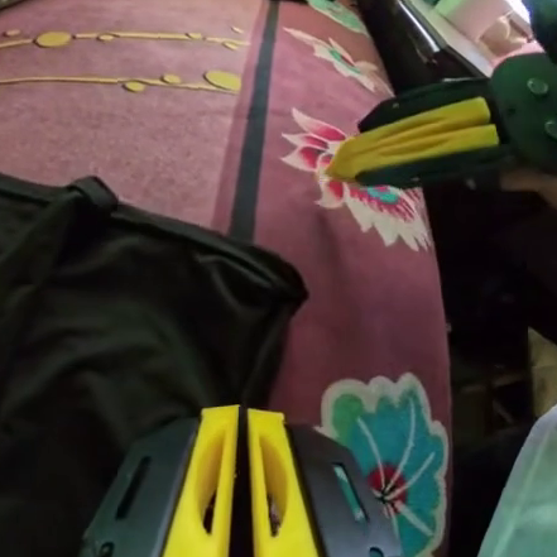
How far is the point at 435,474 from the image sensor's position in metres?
0.216

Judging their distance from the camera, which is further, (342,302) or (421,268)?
(421,268)

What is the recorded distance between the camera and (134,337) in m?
0.157

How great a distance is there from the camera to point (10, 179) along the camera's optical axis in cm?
17.8

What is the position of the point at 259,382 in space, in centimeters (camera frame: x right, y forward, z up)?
(-0.9, 17.5, -5.2)

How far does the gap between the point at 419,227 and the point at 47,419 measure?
336 mm

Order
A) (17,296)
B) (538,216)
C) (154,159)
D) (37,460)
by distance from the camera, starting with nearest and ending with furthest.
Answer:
1. (37,460)
2. (17,296)
3. (154,159)
4. (538,216)

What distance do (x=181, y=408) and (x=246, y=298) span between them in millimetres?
68

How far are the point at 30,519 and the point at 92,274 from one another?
116mm

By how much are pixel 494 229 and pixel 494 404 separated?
2.795 ft

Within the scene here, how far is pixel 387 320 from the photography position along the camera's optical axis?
0.256 m

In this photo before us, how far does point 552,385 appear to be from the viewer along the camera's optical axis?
868 millimetres

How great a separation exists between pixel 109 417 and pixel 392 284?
22.3 cm

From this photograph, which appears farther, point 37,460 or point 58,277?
point 58,277

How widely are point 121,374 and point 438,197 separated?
727 millimetres

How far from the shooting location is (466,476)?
0.766 ft

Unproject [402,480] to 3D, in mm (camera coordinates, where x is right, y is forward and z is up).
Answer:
(85, 199, -124)

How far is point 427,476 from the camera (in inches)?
8.33

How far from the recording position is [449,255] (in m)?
0.921

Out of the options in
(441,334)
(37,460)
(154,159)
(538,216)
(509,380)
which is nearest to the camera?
(37,460)

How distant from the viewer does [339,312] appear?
0.236 m

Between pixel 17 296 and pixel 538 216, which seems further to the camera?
pixel 538 216

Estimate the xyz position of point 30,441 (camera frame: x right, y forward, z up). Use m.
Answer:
(-0.105, 0.115, -0.060)
